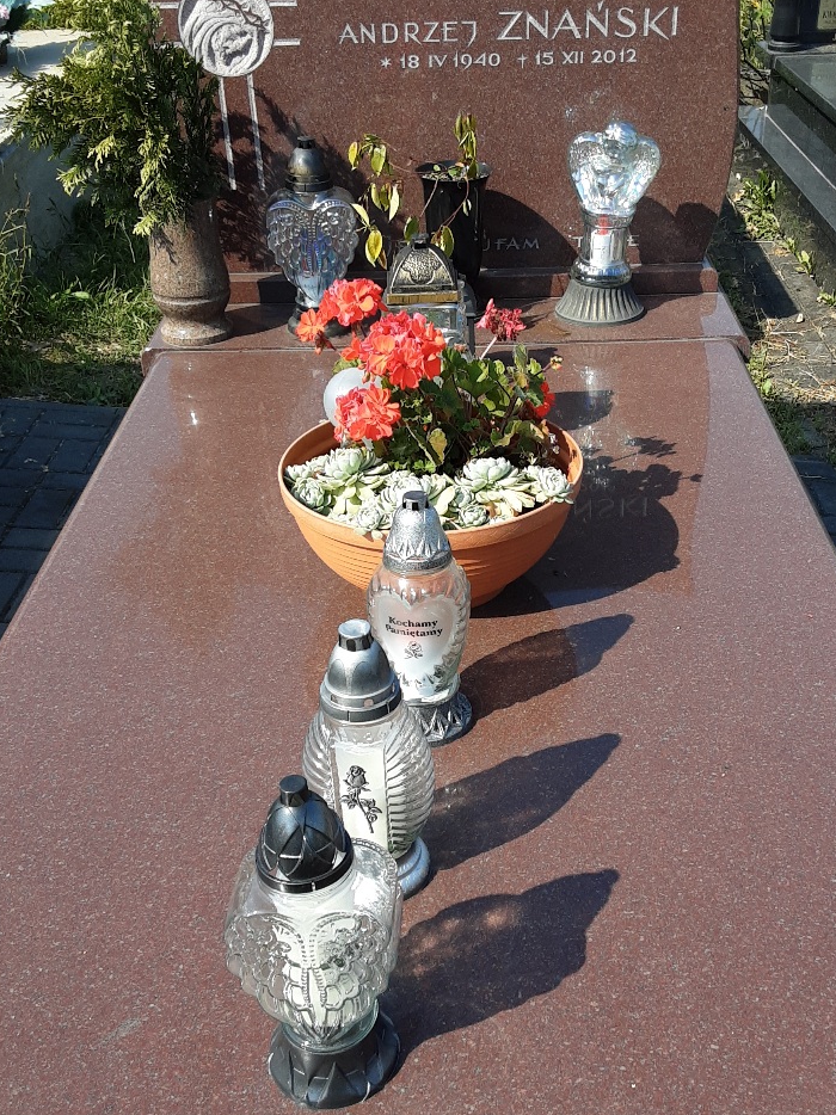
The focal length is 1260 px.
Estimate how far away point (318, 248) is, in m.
2.257
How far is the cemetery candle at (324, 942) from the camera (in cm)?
92.7
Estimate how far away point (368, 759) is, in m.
1.050
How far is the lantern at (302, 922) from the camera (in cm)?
92.7
